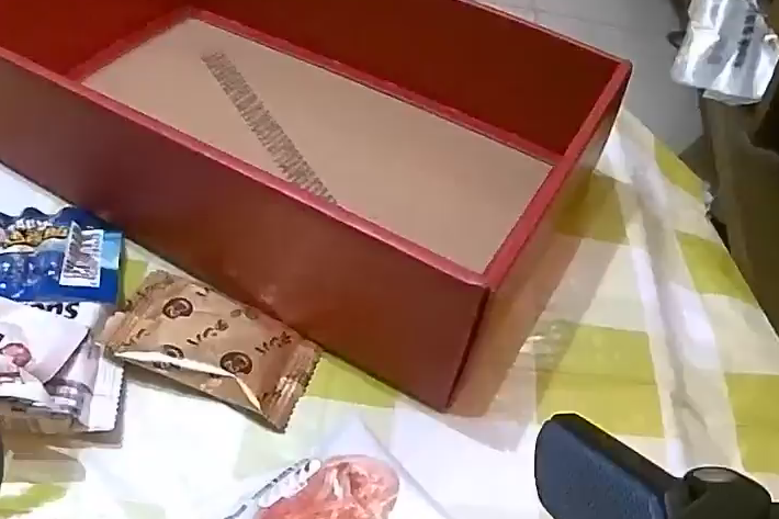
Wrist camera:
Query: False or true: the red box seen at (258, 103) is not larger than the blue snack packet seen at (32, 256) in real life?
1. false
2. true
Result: 1
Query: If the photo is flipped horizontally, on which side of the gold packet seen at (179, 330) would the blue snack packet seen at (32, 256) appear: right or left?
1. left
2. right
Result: 2
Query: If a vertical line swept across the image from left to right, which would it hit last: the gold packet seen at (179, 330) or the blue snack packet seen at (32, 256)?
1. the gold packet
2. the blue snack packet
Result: 1
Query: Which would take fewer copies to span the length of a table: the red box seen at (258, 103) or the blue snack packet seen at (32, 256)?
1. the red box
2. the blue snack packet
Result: 1
